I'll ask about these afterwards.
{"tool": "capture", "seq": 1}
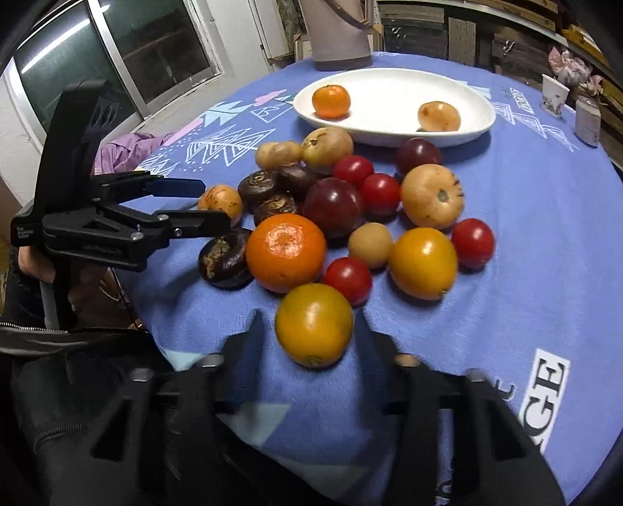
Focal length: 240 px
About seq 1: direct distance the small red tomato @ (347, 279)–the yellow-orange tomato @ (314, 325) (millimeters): 34
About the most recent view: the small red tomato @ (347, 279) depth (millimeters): 120
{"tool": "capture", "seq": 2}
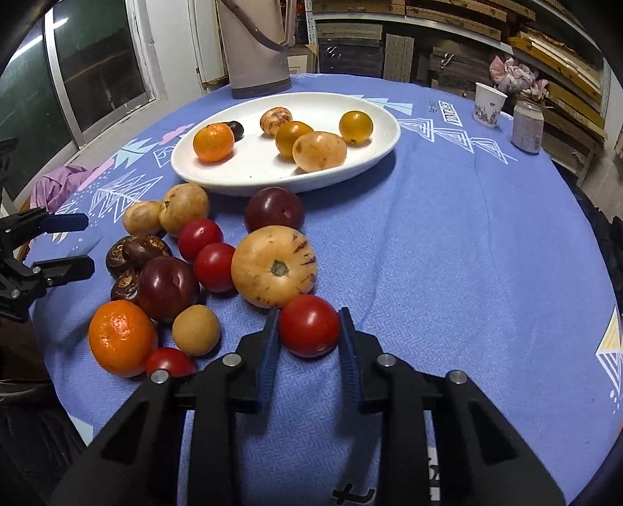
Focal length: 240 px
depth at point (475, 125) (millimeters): 320
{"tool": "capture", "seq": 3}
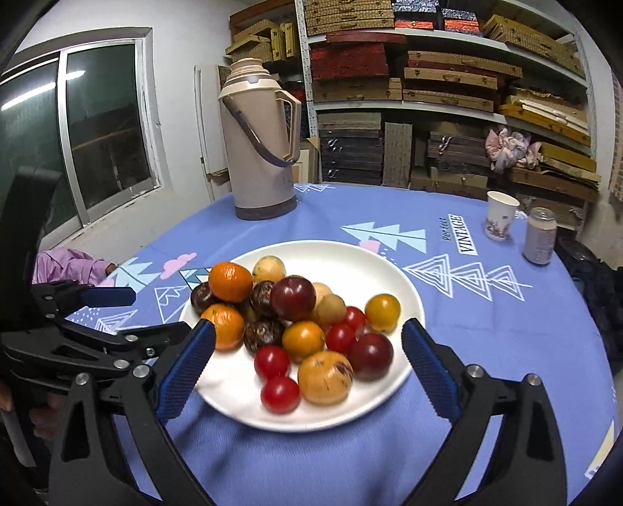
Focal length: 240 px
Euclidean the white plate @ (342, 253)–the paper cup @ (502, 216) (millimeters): 326
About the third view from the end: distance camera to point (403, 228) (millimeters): 155
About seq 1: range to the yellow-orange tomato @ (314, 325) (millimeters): 96
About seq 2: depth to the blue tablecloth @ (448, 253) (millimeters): 150
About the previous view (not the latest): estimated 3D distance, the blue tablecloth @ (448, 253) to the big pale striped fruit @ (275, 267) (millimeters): 121
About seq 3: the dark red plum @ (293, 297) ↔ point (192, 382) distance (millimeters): 123
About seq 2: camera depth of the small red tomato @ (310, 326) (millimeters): 102
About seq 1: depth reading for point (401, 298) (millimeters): 128
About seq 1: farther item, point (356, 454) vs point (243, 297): point (243, 297)
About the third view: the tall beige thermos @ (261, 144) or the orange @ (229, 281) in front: orange
